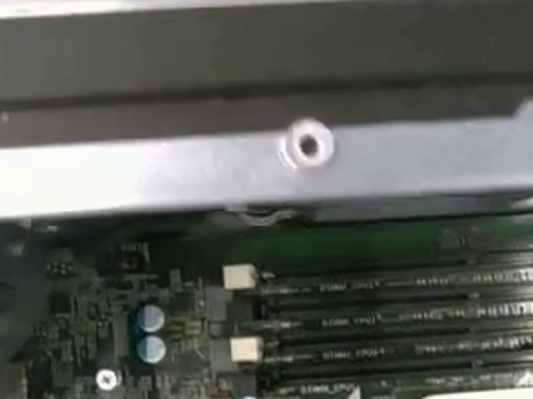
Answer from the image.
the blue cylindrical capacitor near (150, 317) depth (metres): 0.21
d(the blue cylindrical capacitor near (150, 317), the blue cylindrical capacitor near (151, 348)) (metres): 0.01
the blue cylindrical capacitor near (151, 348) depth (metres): 0.21
